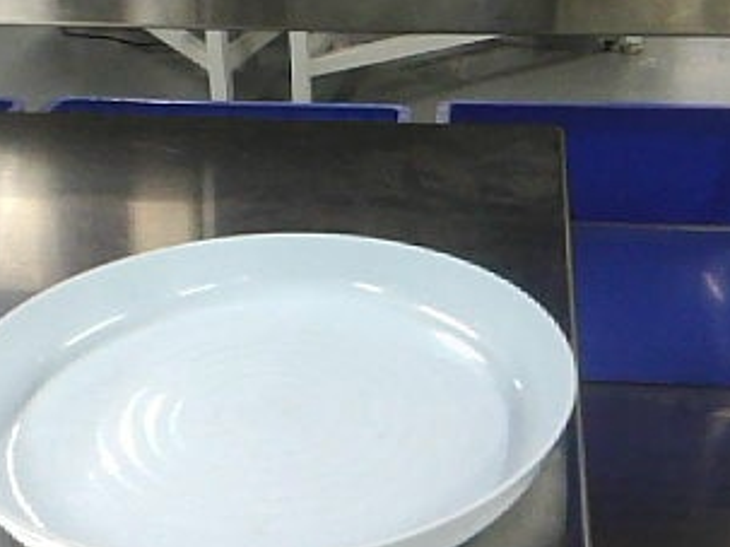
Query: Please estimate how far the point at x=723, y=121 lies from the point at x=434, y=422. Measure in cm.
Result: Approximately 83 centimeters
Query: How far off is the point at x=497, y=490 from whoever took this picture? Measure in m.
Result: Approximately 0.30 meters
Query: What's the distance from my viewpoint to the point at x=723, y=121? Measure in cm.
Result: Approximately 110 centimeters
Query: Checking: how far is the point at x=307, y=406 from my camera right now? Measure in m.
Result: Approximately 0.37 meters
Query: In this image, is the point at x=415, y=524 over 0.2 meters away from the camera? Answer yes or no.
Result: Yes
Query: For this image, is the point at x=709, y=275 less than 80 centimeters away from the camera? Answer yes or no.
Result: No
